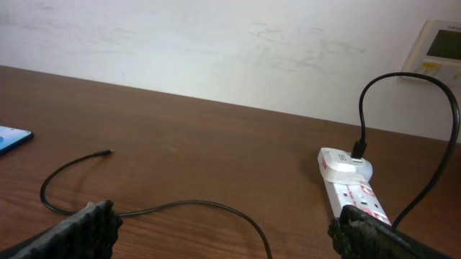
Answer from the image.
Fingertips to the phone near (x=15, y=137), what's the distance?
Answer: 44.6 cm from the fingertips.
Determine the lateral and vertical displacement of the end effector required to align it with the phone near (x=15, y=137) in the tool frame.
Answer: It's 34.7 cm left and 9.7 cm down in the gripper's frame.
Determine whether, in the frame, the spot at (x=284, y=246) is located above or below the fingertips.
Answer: In the frame, the spot at (x=284, y=246) is below the fingertips.
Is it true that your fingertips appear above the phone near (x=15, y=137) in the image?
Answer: No.
